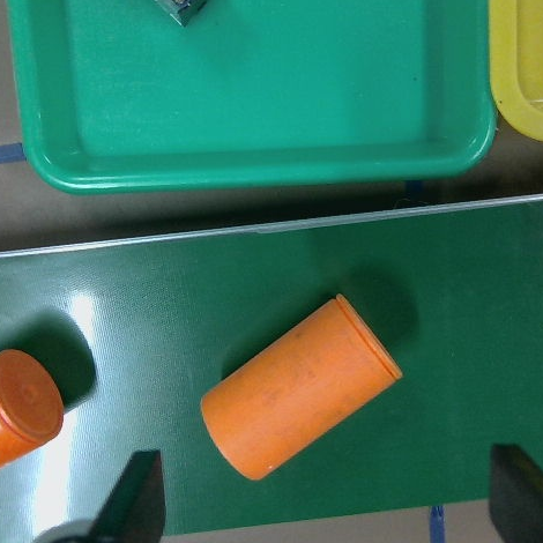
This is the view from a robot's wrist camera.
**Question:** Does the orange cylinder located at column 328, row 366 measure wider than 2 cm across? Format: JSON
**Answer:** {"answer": true}

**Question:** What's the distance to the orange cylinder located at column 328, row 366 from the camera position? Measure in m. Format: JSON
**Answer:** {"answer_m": 0.23}

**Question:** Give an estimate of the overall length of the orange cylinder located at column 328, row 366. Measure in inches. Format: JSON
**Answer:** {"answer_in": 3}

